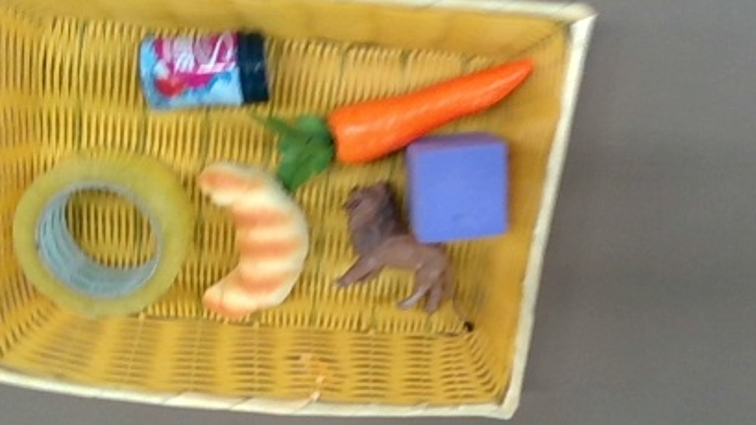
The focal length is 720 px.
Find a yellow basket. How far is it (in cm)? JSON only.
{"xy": [36, 37], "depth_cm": 47.4}
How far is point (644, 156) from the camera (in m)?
0.523
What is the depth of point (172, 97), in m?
0.455
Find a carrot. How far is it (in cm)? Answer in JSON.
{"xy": [368, 130], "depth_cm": 47.1}
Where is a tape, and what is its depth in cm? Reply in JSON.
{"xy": [89, 287], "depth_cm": 49.7}
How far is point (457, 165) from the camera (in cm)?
45.5
